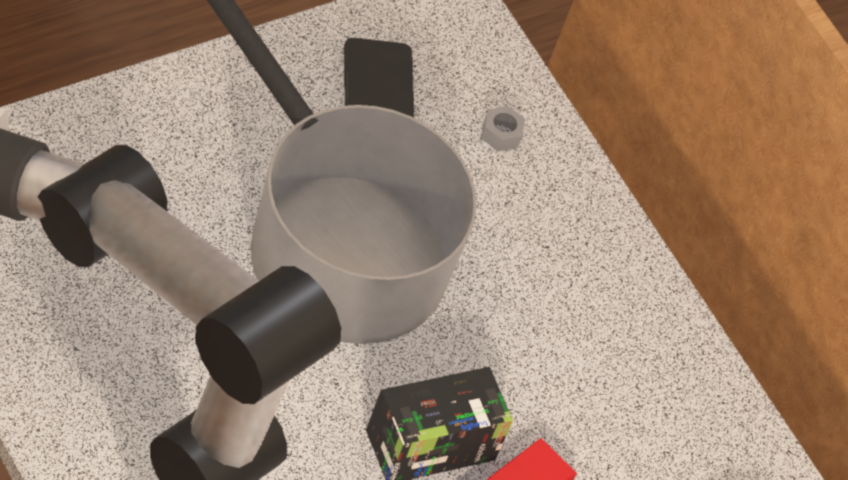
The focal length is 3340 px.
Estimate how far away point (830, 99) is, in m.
3.31
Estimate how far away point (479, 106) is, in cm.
336.2
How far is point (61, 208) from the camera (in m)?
2.95
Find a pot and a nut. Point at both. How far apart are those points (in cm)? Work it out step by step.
Pot: at (358, 203), depth ≈ 325.7 cm
Nut: at (499, 136), depth ≈ 332.0 cm
Offset in the image plane ≈ 15.4 cm
Depth offset = 332.0 - 325.7 = 6.3 cm
Total distance = √(offset in the image plane² + depth offset²) = √(15.4² + 6.3²) = 16.6 cm
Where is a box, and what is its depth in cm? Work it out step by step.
Pixel: (438, 424)
Opposite edges: (370, 440), (508, 409)
Apparent span = √((508 - 370)² + (440 - 409)²) = 141 px
Actual span ≈ 13.2 cm
Depth = focal length · actual span / apparent span = 3340 · 13.2 / 141 = 312.7 cm
